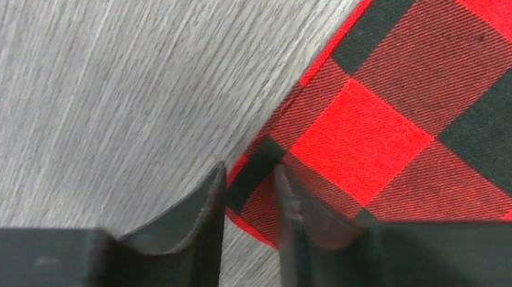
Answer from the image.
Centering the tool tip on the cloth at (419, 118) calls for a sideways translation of 6.1cm to the right.
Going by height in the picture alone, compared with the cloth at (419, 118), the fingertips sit lower.
